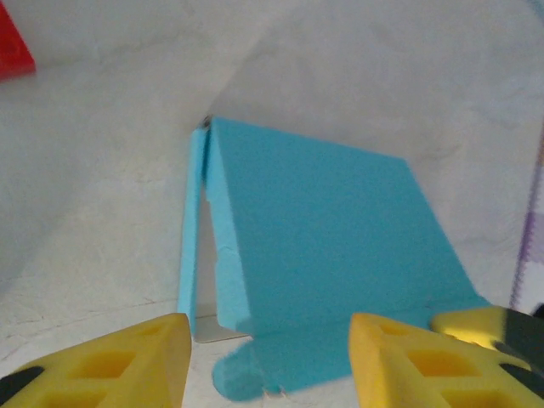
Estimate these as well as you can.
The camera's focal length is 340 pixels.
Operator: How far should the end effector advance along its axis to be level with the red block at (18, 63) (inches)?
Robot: 4.1
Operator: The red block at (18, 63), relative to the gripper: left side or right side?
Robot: left
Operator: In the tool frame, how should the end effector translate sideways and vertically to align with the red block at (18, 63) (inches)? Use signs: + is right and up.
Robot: (-4.7, 2.5)
